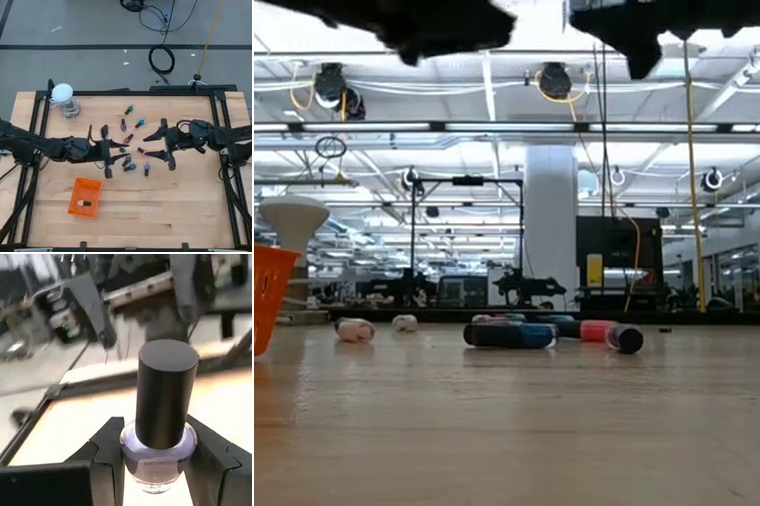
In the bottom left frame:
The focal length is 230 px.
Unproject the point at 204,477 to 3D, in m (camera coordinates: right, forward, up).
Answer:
(0.025, 0.071, -0.031)

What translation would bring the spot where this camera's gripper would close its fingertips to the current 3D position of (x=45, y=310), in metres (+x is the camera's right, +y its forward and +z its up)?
(-0.086, 0.099, 0.083)

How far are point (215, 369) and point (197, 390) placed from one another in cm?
7.8

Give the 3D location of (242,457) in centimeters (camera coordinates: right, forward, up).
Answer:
(3.4, 6.4, -2.2)

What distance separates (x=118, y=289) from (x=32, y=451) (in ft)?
1.417

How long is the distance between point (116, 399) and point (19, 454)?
9.95 inches

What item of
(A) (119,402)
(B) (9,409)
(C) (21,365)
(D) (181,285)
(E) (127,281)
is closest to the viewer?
(D) (181,285)

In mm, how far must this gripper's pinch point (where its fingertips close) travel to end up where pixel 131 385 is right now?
498

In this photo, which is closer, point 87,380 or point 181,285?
point 181,285

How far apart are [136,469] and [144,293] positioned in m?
0.159

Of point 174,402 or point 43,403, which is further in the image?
point 43,403

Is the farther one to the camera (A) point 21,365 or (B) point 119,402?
(A) point 21,365

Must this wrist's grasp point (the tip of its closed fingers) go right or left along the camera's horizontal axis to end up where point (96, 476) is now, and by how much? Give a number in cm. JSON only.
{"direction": "left", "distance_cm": 1.8}

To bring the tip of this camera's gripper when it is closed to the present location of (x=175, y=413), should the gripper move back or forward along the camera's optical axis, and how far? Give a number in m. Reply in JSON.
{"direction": "back", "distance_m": 0.041}

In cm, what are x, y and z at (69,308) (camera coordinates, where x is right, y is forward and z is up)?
(-5.0, 20.2, 6.3)

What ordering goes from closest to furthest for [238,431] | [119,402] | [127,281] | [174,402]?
[174,402]
[127,281]
[238,431]
[119,402]

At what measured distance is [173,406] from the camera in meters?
0.067

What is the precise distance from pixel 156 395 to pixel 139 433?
0.018 meters

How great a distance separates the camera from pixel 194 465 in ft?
0.258

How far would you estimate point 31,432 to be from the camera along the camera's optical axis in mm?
566

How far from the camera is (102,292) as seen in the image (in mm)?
199

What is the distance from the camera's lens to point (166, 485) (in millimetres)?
81

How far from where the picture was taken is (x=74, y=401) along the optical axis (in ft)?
2.083

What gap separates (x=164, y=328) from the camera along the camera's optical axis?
21.9 centimetres

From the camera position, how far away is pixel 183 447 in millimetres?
76

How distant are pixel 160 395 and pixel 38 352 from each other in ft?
15.021

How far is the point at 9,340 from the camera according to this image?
4.529m
